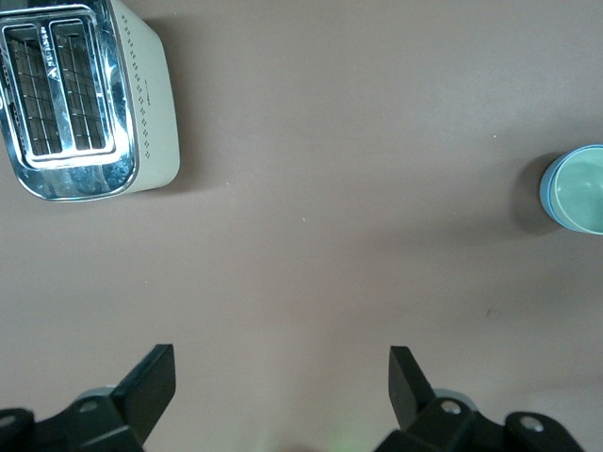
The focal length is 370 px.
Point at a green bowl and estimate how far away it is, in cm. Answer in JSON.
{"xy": [582, 194], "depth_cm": 59.1}
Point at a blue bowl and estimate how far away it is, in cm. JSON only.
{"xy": [546, 185], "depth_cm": 56.8}
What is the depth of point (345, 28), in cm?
56.2
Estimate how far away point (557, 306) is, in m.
0.65
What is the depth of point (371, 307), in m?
0.65
